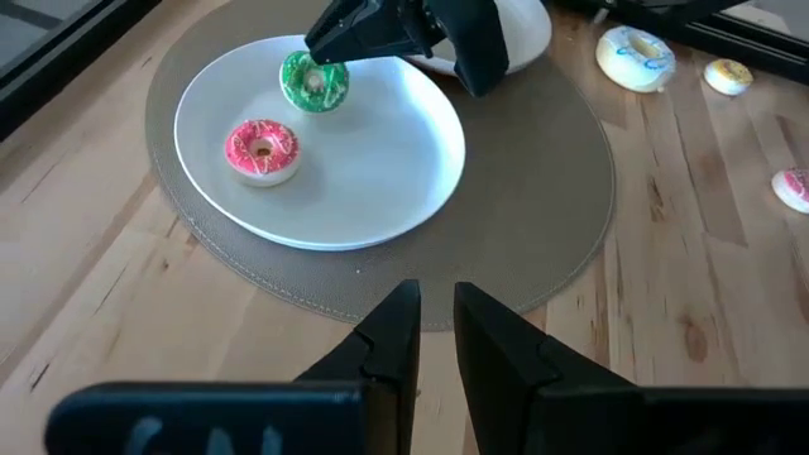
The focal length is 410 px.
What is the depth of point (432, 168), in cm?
31.2
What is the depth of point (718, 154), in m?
0.42
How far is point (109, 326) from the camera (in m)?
0.22
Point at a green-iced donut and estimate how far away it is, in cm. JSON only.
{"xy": [312, 82], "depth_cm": 30.8}
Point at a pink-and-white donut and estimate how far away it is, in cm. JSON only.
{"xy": [262, 149], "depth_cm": 27.8}
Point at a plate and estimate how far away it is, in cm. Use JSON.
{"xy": [374, 181], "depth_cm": 30.1}
